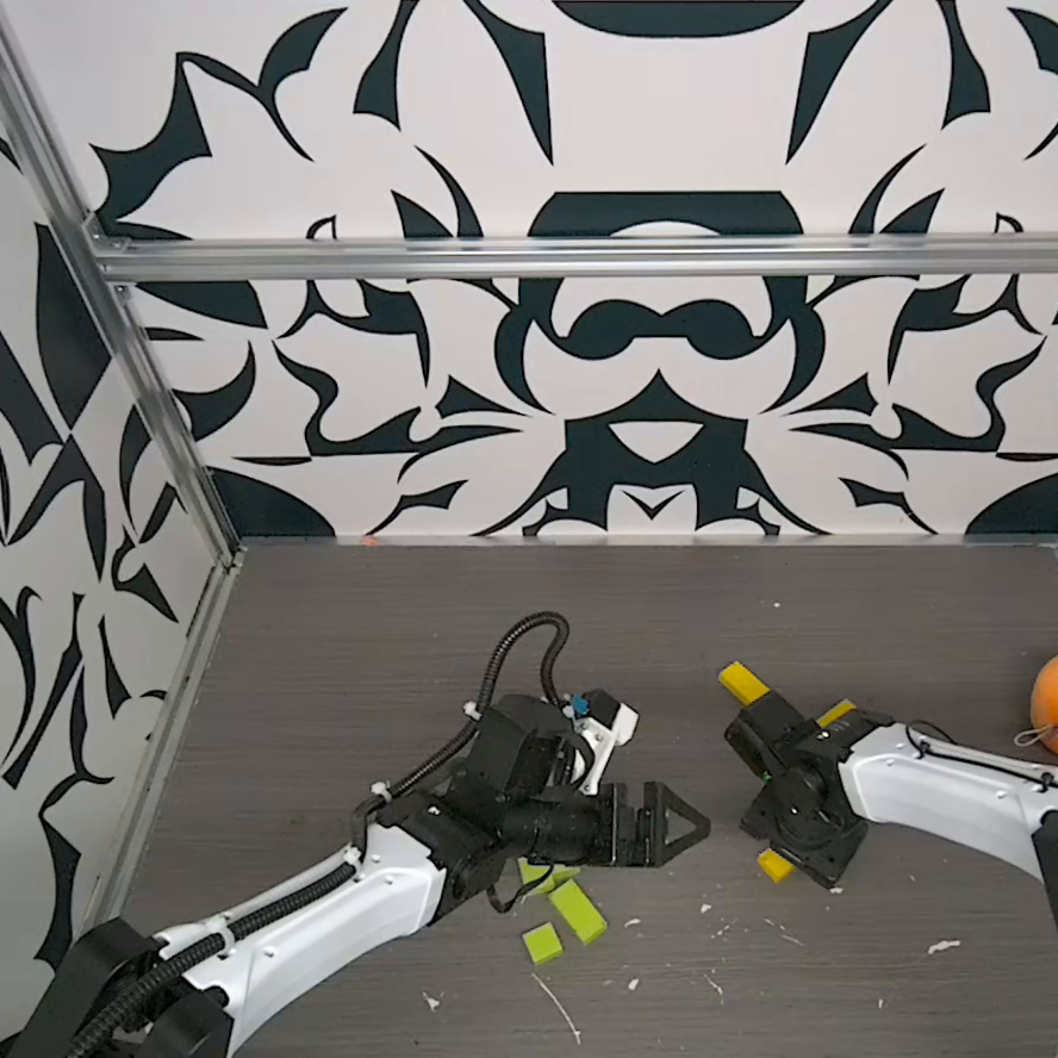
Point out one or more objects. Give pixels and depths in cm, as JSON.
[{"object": "green block", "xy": [570, 901], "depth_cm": 90.2}, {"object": "small green cube", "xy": [541, 940], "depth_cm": 88.0}]
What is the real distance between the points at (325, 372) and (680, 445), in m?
0.440
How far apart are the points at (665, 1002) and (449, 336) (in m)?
0.753
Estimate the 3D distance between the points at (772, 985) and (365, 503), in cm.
80.1
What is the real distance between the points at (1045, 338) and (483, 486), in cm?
70.9
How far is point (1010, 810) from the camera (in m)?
0.544
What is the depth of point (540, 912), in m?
0.907
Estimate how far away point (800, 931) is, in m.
0.898
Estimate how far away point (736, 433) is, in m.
1.149
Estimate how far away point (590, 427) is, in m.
1.135
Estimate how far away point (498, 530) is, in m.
1.264
